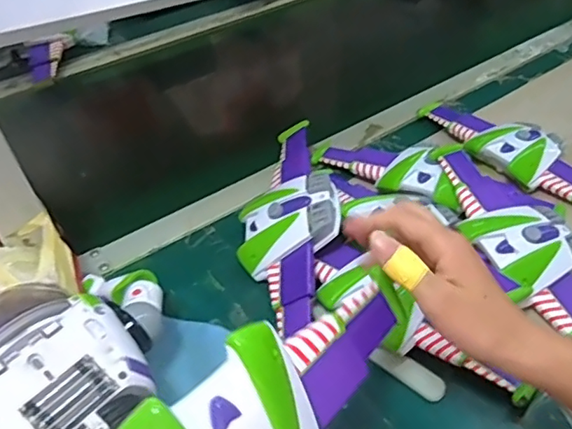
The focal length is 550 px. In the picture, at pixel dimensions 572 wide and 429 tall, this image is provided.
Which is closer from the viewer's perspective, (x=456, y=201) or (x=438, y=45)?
(x=456, y=201)

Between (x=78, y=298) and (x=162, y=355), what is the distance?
105 millimetres

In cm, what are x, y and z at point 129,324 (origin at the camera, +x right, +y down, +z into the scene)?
(-12.0, 8.5, 44.3)

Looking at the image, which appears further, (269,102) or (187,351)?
(269,102)

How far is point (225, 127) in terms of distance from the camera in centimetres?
170.2

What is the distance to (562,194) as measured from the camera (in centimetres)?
58.3

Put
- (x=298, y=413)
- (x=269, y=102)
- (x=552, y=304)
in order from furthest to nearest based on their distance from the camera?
(x=269, y=102) → (x=552, y=304) → (x=298, y=413)

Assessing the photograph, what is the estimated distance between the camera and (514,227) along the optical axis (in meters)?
0.50

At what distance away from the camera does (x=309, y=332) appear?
0.31m

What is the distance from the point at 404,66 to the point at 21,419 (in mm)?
1290

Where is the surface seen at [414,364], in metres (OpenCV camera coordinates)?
(0.109, 0.127, 0.462)

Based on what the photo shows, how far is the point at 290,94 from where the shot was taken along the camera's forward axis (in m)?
1.63

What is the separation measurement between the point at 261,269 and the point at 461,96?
0.42 meters

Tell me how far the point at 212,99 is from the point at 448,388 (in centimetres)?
133.0

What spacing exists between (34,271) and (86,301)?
0.07 metres

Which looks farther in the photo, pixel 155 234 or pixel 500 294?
pixel 155 234

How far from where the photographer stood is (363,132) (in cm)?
71.5

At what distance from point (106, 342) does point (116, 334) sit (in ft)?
0.03

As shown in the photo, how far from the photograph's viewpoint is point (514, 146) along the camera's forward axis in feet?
2.01

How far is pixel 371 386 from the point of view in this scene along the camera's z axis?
0.46 metres

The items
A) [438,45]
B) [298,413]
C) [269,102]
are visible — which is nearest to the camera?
[298,413]

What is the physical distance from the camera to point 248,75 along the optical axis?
158.8 centimetres

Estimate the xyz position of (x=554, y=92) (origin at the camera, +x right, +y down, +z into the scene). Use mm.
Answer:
(381, -174, 747)
